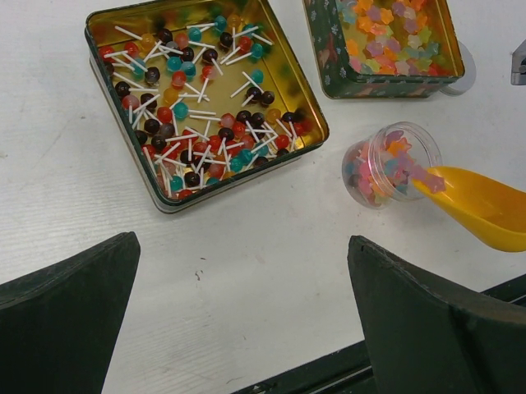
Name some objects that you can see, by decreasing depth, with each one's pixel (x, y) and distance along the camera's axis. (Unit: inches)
green floral tin: [397, 48], 17.5 in
star-shaped gummy candy: [375, 49], 17.0 in
small lollipop: [225, 40], 14.2 in
small lollipop: [253, 94], 14.2 in
clear plastic jar: [378, 170], 14.0 in
small lollipop: [194, 34], 13.8 in
small lollipop: [209, 73], 13.8 in
small lollipop: [182, 39], 13.5 in
small lollipop: [188, 68], 13.3 in
small lollipop: [163, 34], 13.3 in
small lollipop: [179, 78], 13.2 in
small lollipop: [181, 110], 13.1 in
small lollipop: [152, 76], 12.8 in
small lollipop: [131, 48], 12.7 in

